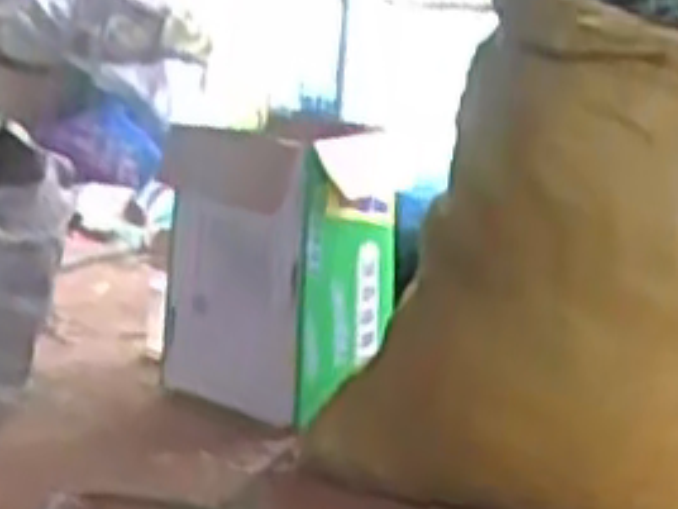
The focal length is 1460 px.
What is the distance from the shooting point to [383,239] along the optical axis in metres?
2.340

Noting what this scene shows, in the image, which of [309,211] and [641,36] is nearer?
[641,36]

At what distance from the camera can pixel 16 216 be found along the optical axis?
232.8cm

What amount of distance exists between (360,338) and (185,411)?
347mm

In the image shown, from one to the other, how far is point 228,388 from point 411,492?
1.867 ft

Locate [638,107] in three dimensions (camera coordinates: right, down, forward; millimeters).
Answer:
(340, -167, 1641)

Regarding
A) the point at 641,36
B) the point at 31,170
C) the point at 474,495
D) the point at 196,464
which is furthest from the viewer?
the point at 31,170

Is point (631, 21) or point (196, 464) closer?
point (631, 21)

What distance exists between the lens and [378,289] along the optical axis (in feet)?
7.534

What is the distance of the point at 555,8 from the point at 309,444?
2.386ft

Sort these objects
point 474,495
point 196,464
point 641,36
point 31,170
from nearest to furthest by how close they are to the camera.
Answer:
point 641,36
point 474,495
point 196,464
point 31,170

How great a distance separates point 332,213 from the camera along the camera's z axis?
89.35 inches

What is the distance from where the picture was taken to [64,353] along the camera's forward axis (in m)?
2.780

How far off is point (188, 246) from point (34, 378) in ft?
1.529

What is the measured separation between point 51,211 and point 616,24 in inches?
43.51

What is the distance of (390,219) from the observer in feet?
7.795

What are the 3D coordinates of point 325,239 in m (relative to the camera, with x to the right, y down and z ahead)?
(-0.021, -0.023, 2.269)

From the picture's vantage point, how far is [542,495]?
1723 millimetres

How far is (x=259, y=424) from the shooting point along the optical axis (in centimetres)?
248.4

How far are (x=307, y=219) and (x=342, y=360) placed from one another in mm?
256

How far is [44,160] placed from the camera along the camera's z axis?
95.91 inches

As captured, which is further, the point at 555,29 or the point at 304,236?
the point at 304,236

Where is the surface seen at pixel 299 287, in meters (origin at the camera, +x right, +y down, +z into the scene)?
(-0.061, 0.052, 2.313)
